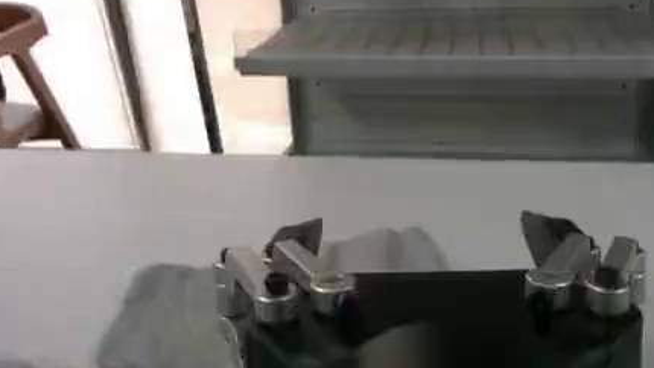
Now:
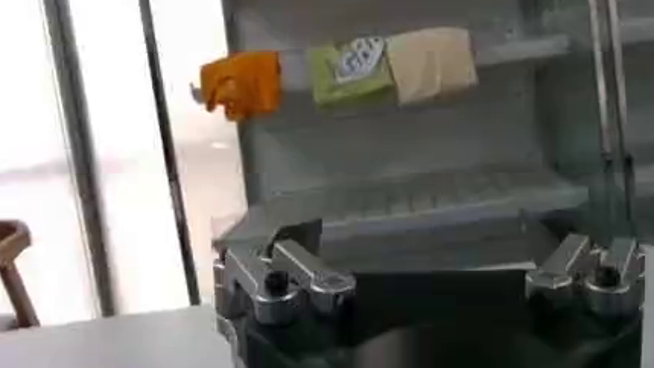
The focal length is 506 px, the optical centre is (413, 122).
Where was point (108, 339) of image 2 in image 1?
[45, 192]
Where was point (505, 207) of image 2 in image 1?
[608, 66]
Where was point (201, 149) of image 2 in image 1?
out of view
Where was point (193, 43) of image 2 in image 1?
out of view
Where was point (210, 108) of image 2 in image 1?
out of view
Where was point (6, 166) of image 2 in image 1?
out of view
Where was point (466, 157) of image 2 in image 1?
out of view
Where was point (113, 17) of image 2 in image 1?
out of view
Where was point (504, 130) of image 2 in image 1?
out of view
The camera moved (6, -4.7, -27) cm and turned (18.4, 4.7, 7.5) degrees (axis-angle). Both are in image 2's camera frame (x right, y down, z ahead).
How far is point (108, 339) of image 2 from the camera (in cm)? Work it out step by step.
Match in image 1: (45, 192)
Lens distortion: small
Without the rotation = (45, 192) rotated by (-18.4, -4.7, -7.5) degrees = (-50, 448)
Parallax in x = -50 - 108 = -158 px
Pixels from centre = -50 - 413 = -463 px
Depth = (focal length · move right - pixels from centre · move ahead) / parallax = (506 · 6 - (-463) · (-27)) / (-158) = (3036 - 12501) / (-158) = -9465 / (-158) = 59.9 cm
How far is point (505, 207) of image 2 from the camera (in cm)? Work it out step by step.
Match in image 1: (608, 66)
Lens distortion: small
Without the rotation = (608, 66) rotated by (-18.4, -4.7, -7.5) degrees = (565, 207)
Parallax in x = 565 - 505 = 60 px
Pixels from centre = 565 - 413 = 152 px
Depth = (focal length · move right - pixels from centre · move ahead) / parallax = (506 · 6 - 152 · (-27)) / 60 = (3036 - (-4104)) / 60 = 7140 / 60 = 119.0 cm
